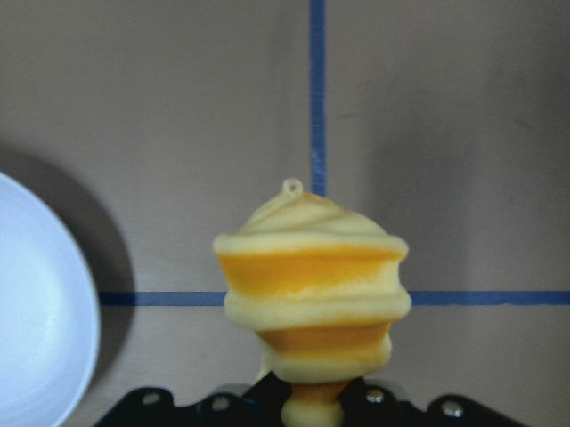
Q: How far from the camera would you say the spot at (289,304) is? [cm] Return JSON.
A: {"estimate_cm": 12.0}
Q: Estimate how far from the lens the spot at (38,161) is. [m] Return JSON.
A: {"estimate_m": 0.271}
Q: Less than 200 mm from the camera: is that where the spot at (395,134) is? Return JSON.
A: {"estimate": false}
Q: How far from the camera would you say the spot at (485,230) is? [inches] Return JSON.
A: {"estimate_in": 10.7}
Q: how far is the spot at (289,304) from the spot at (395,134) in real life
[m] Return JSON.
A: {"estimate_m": 0.180}
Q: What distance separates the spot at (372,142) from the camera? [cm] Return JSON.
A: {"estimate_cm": 26.7}
